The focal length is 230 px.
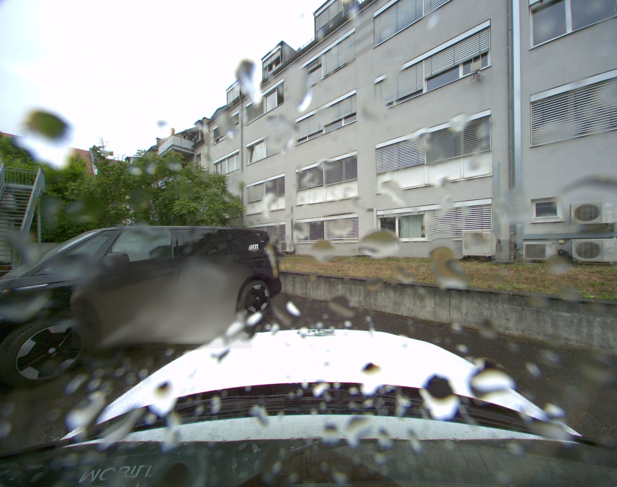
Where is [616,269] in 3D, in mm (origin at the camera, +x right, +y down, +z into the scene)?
(6710, 603, 5096)

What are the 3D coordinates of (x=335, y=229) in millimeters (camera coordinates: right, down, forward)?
(1222, -682, 12361)

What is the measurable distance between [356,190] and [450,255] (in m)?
5.17

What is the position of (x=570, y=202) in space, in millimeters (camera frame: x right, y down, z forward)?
(7608, -1156, 6821)

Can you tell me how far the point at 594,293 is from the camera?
3.26 meters

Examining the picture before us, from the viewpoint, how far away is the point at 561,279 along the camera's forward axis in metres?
4.34

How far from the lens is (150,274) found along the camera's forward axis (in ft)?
11.4

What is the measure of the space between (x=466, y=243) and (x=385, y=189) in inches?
161

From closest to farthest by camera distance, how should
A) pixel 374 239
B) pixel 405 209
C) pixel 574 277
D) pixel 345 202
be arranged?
pixel 574 277 → pixel 405 209 → pixel 374 239 → pixel 345 202

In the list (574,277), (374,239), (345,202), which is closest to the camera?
(574,277)

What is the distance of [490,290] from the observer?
367cm

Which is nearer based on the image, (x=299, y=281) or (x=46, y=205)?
(x=299, y=281)

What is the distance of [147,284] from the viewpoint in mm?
3457

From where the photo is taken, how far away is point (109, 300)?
3.16 meters

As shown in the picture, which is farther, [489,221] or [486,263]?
[489,221]

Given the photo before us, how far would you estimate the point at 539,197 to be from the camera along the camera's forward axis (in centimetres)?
723

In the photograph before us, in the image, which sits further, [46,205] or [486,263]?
[46,205]

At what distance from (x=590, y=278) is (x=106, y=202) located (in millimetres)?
18947

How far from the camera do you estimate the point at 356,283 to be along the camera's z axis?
17.3 feet

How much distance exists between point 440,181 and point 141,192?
1656cm

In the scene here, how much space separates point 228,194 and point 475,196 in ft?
46.0

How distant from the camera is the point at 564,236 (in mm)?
6828

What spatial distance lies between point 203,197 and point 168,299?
473 inches
